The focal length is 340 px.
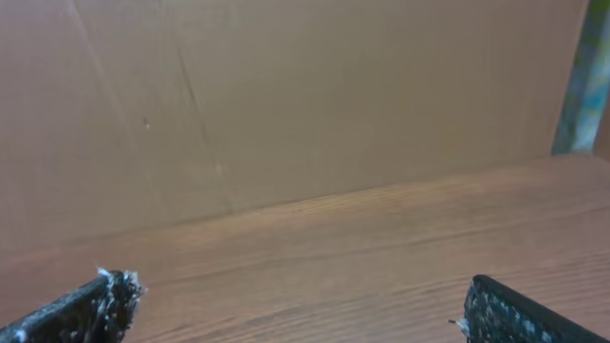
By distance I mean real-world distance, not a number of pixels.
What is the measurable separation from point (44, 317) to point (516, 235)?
58.9 centimetres

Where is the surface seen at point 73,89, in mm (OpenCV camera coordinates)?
(-395, -140, 565)

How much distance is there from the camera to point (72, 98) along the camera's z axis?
0.573 meters

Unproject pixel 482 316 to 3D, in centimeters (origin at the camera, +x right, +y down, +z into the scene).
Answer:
(4.7, 3.8, 8.8)

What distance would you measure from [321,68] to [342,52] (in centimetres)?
4.5

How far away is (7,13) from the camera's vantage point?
1.656ft

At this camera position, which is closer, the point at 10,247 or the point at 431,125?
the point at 431,125

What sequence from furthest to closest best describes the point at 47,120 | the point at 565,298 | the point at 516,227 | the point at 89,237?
the point at 89,237 → the point at 47,120 → the point at 516,227 → the point at 565,298

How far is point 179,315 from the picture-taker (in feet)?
1.655

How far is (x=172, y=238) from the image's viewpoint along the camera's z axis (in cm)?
67.2

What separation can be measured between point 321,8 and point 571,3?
0.409 m

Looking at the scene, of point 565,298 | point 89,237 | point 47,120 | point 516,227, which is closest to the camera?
point 565,298

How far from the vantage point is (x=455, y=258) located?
19.57 inches

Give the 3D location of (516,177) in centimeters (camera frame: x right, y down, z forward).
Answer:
(40.0, 1.1, 63.2)

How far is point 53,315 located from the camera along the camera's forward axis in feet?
0.221

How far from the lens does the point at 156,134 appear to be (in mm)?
614

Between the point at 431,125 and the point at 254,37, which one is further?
the point at 431,125

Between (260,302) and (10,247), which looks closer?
(260,302)

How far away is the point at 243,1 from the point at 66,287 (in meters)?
0.590

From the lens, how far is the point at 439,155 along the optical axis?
0.667m

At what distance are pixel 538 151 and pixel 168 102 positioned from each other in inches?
28.47

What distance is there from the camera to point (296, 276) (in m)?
0.527

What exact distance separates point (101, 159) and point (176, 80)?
0.224 meters
